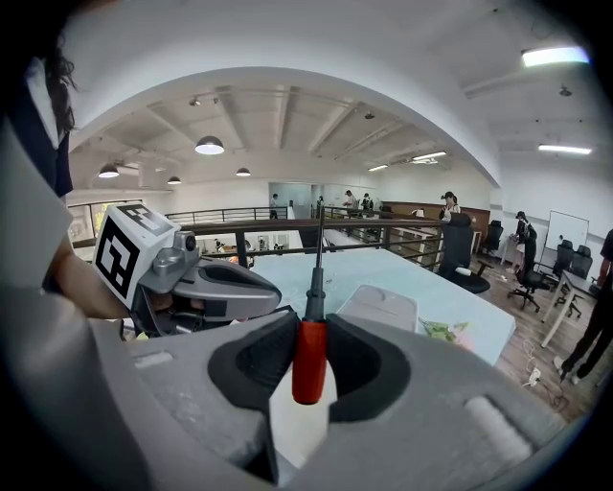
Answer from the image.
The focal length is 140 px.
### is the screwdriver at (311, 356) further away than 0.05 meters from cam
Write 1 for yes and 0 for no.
1

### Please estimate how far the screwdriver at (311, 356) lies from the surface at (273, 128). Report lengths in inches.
about 203.9 inches

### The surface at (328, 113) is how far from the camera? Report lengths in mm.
about 3079 millimeters

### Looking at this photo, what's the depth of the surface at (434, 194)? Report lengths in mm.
about 4060 millimeters

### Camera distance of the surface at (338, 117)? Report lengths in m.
about 2.991 meters

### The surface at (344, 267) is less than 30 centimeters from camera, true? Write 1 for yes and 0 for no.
0

